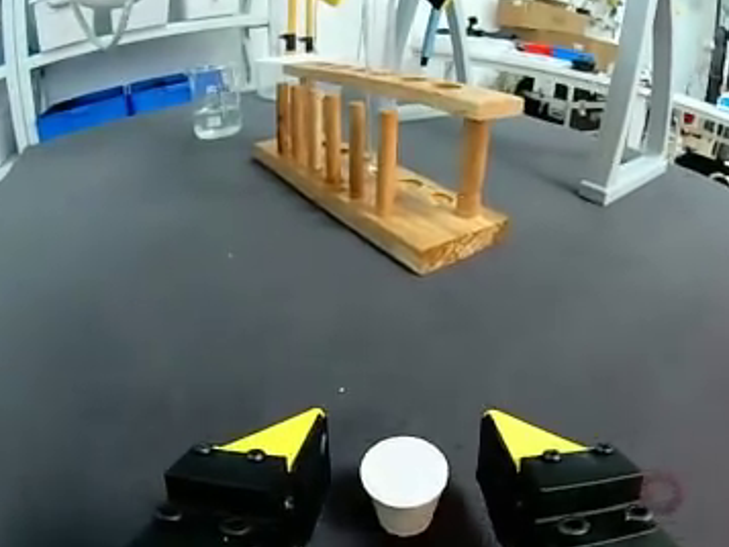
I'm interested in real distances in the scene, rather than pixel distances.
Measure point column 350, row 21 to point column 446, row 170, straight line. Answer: Around 2522 mm, point to point.
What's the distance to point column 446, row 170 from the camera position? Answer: Roughly 354 mm.
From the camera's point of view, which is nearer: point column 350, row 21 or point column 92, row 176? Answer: Point column 92, row 176, I think.
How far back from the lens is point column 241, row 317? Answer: Close to 189 mm.
